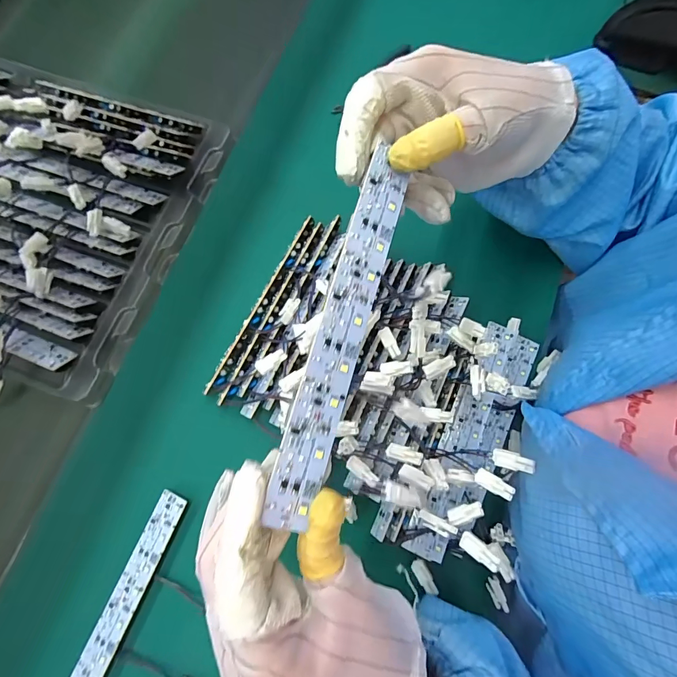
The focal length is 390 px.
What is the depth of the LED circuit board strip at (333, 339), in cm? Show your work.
Edges: (387, 146), (276, 529)
Physical span ≈ 18.8 cm
Span in the image = √((387 − 276)² + (529 − 146)²) = 399 px
Distance from the camera = focal length × physical span ÷ span in the image = 390 × 18.8 ÷ 399 = 18.4 cm
